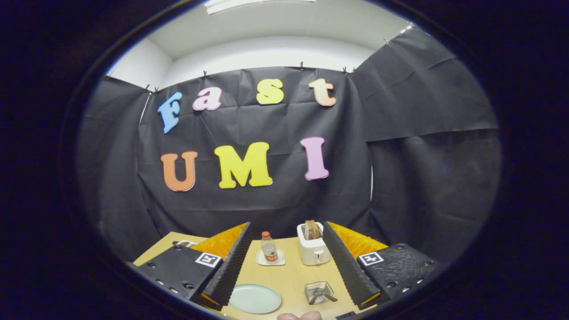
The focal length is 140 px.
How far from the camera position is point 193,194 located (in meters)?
0.745

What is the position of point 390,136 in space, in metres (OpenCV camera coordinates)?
(0.632, -0.189, 0.703)

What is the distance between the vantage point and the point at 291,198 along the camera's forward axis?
84.2 centimetres

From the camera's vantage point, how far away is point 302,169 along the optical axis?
86.0cm

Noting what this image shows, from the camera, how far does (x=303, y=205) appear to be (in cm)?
85.6

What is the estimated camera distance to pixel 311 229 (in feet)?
1.727

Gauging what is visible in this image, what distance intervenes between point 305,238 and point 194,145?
33.78 inches

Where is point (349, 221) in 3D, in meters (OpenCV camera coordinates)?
(0.419, 0.467, 0.851)

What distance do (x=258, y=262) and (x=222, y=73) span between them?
53.45 inches

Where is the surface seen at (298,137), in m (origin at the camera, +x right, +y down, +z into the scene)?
(0.057, -0.181, 0.868)

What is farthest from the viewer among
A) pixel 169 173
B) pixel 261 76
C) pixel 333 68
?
pixel 333 68

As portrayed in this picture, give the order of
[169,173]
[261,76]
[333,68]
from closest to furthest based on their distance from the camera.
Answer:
1. [169,173]
2. [261,76]
3. [333,68]

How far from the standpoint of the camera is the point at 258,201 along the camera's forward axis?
2.674ft

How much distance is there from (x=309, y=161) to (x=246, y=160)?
1.219ft

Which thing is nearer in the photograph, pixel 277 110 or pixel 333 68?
pixel 277 110

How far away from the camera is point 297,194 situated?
84.8 centimetres

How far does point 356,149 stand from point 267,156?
0.576m

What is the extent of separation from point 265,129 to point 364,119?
2.377ft

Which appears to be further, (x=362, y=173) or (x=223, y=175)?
(x=362, y=173)

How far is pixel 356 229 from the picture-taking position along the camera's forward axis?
0.835 metres

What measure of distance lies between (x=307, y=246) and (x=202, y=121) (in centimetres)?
96.6

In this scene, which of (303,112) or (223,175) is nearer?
(223,175)

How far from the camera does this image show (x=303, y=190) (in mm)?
856
